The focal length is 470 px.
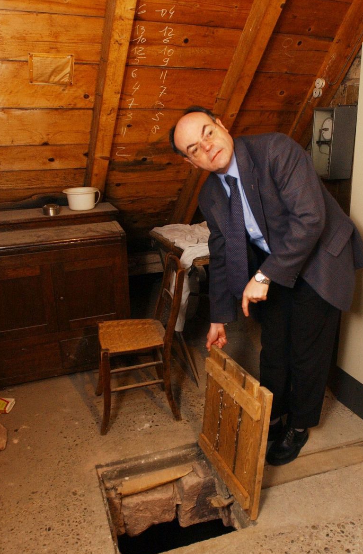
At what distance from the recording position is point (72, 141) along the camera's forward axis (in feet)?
8.97

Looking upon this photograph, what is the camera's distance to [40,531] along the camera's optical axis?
174 cm

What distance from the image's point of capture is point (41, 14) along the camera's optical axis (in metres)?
2.14

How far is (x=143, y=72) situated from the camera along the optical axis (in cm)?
249

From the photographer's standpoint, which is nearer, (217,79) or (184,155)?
(184,155)

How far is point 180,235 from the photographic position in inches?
113

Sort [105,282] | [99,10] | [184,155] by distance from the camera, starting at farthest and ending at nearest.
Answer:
[105,282]
[99,10]
[184,155]

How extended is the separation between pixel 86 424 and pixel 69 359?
0.51 m

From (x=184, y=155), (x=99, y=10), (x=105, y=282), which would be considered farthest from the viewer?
(x=105, y=282)

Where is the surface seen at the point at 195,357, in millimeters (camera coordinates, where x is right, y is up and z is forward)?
(86, -507, 2941)

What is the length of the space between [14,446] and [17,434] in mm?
83

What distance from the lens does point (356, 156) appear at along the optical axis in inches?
81.9

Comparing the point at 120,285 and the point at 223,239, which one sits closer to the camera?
the point at 223,239

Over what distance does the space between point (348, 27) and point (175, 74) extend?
1058 mm

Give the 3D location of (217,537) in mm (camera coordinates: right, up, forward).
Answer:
(131, -951, 1694)

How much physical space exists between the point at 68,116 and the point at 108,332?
121cm

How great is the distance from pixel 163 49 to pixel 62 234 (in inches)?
43.4

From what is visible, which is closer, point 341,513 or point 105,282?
point 341,513

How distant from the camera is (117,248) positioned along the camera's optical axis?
2.61 metres

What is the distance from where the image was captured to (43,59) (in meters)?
2.29

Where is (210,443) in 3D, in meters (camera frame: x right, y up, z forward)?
(0.13, -0.72, 2.01)

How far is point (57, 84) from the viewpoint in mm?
2411

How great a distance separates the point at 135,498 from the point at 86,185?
191 centimetres
